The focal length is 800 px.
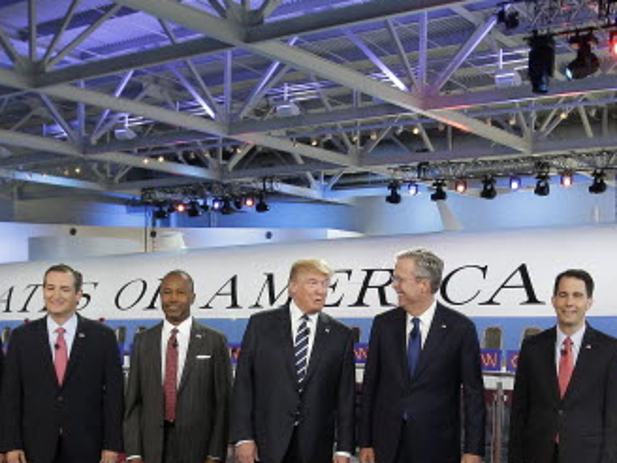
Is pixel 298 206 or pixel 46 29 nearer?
pixel 46 29

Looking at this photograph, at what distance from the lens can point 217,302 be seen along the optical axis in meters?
8.82

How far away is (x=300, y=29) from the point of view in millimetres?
10485

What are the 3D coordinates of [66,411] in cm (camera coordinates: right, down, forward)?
(-139, 106, 461)

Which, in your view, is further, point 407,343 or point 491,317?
point 491,317

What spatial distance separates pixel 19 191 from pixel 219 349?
28.2 metres

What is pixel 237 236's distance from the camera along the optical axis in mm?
31108

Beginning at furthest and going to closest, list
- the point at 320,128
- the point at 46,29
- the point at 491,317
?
the point at 320,128
the point at 46,29
the point at 491,317

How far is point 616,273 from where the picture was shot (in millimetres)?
6806

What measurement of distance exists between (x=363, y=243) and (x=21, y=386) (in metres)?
4.68

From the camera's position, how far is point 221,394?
4.70 m

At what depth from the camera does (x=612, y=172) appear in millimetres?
22041

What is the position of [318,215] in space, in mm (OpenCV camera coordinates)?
(503, -486, 33186)

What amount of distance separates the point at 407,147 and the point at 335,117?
641cm

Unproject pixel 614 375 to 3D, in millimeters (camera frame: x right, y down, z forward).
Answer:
(1578, 750, 3990)

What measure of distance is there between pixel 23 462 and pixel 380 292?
159 inches

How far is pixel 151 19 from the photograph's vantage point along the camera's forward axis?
13.5 meters

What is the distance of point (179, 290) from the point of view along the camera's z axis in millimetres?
4696

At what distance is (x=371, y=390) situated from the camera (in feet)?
14.2

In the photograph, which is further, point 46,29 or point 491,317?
point 46,29

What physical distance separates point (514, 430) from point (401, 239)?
456cm

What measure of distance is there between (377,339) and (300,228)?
2852cm

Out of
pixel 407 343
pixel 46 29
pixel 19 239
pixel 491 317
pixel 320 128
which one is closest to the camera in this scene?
pixel 407 343
